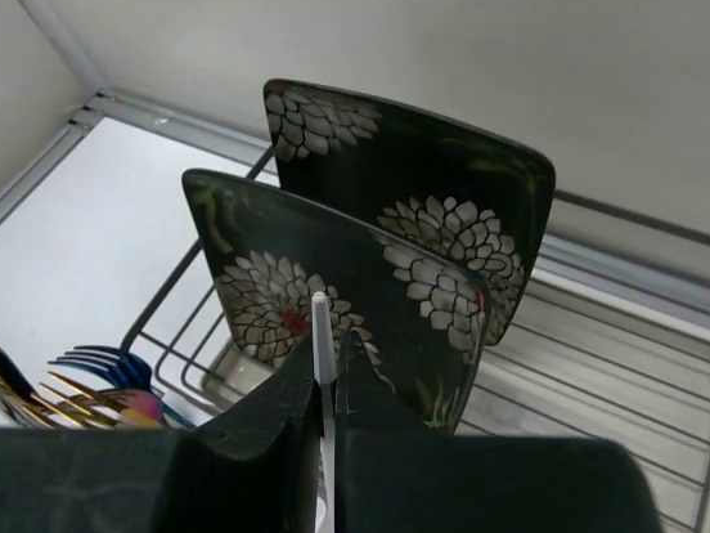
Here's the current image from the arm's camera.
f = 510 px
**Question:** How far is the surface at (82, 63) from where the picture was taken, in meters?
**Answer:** 0.724

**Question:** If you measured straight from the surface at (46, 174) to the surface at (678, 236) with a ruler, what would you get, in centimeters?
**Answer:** 72.1

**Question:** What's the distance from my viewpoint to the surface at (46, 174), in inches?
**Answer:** 26.0

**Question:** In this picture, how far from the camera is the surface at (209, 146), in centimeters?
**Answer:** 63.9

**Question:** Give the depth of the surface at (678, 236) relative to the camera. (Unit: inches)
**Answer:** 16.0

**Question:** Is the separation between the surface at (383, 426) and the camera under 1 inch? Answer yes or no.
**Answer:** No.

